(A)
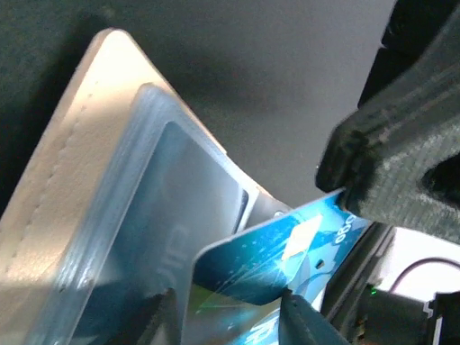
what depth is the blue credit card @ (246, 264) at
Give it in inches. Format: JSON {"answer_in": 3.2}
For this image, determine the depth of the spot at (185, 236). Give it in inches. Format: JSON {"answer_in": 4.1}
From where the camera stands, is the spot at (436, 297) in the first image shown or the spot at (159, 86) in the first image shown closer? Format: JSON {"answer": "spot at (159, 86) in the first image shown"}
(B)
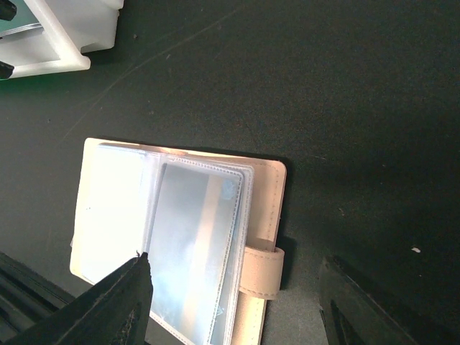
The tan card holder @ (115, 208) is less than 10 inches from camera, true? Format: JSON {"answer": true}
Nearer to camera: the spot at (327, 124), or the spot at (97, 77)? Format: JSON {"answer": "spot at (327, 124)"}
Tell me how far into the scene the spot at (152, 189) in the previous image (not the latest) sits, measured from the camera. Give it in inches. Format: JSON {"answer_in": 3.5}
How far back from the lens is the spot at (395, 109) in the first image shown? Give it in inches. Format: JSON {"answer_in": 2.9}
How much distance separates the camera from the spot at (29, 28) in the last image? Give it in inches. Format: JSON {"answer_in": 6.9}
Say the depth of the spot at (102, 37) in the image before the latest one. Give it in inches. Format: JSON {"answer_in": 2.9}
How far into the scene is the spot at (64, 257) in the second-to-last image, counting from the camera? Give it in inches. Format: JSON {"answer_in": 2.8}
